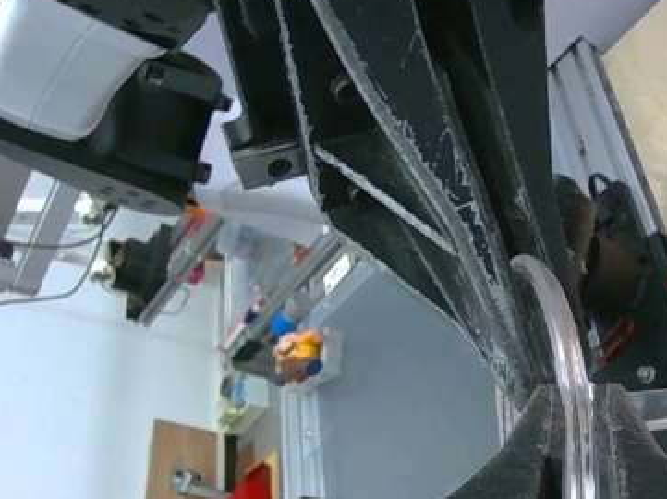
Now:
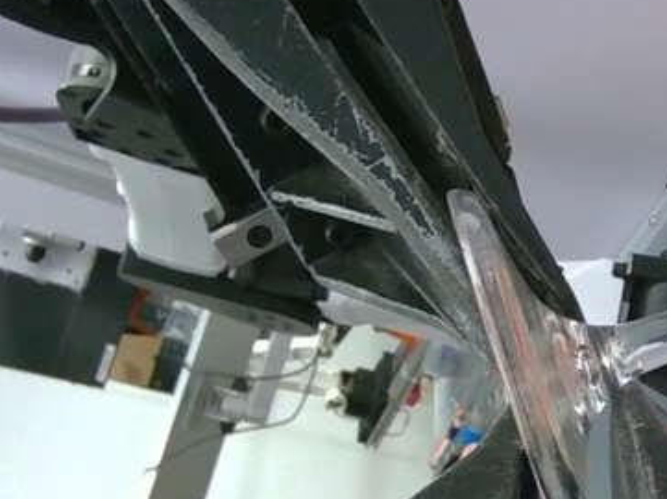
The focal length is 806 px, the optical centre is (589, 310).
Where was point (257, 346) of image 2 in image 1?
[24, 205]
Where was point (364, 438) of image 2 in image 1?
[134, 315]
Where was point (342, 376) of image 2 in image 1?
[110, 245]
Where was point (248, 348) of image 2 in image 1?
[12, 206]
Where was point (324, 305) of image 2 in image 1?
[200, 188]
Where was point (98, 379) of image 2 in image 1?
out of view
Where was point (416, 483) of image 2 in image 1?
[172, 363]
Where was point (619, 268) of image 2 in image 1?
hidden
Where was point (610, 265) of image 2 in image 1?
hidden
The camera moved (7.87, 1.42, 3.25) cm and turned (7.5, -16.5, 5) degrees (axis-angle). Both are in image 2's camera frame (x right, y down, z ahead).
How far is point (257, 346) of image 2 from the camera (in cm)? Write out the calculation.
Match in image 1: (24, 205)
Lens distortion: too large to triangulate
Depth ≈ 119.1 cm
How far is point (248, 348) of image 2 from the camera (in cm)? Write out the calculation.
Match in image 1: (12, 206)
Lens distortion: too large to triangulate
Depth ≈ 118.0 cm
